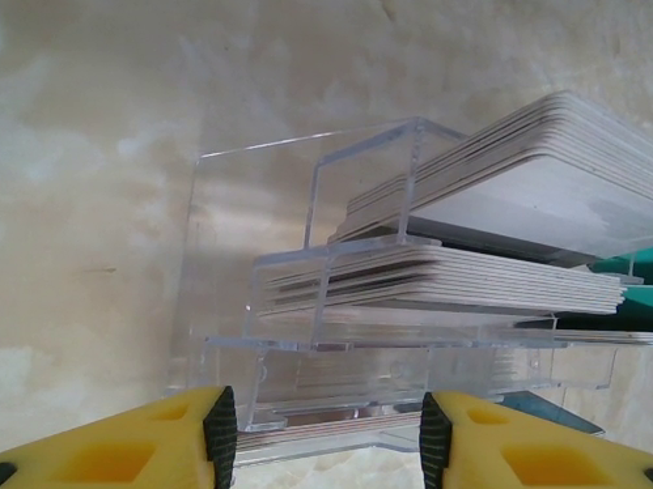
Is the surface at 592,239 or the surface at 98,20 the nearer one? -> The surface at 592,239.
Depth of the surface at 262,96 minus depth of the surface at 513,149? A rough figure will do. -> ~10 cm.
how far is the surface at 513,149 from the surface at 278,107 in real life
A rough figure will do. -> ~12 cm.
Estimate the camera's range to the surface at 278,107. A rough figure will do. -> ~19 cm.
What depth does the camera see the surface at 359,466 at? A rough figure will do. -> ~22 cm.
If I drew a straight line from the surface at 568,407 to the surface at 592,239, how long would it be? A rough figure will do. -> ~25 cm.
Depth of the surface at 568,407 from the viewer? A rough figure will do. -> ~33 cm.
